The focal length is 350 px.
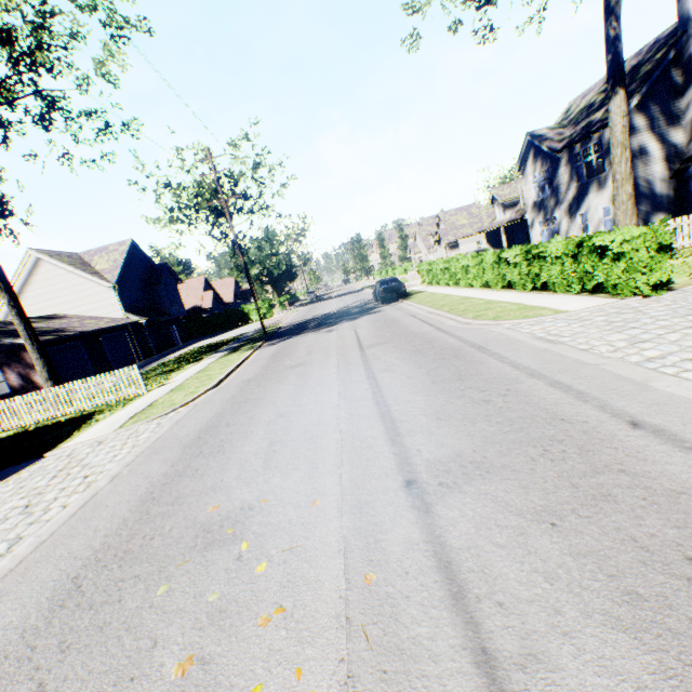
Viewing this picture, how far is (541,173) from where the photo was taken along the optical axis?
26.5 meters

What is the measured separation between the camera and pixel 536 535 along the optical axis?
9.53ft

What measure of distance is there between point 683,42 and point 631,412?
85.6ft

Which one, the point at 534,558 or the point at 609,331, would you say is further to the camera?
the point at 609,331

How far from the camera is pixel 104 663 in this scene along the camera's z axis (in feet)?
9.21

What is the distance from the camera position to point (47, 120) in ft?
45.8

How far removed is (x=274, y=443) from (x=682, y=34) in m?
28.5

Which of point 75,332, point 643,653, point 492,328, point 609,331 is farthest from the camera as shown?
point 75,332

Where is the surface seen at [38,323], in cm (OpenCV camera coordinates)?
(-2187, -158, 2459)

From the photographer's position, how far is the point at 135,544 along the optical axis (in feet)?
14.0

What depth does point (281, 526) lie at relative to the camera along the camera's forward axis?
390 centimetres

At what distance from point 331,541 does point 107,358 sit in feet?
96.9

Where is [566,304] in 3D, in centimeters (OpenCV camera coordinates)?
(636, -120, 1000)

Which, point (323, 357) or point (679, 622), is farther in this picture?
point (323, 357)

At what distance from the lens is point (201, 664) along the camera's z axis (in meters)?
2.59

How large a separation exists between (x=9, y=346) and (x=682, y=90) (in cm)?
4069

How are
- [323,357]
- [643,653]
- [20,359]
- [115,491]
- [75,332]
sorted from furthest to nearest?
[75,332]
[20,359]
[323,357]
[115,491]
[643,653]

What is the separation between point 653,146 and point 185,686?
28.5 metres

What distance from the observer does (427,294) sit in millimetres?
21688

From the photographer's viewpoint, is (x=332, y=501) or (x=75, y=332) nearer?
(x=332, y=501)

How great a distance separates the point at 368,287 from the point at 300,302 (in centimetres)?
1790

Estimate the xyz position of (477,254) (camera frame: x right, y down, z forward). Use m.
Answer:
(6.88, -4.79, 18.12)

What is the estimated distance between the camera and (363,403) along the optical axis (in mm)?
6840
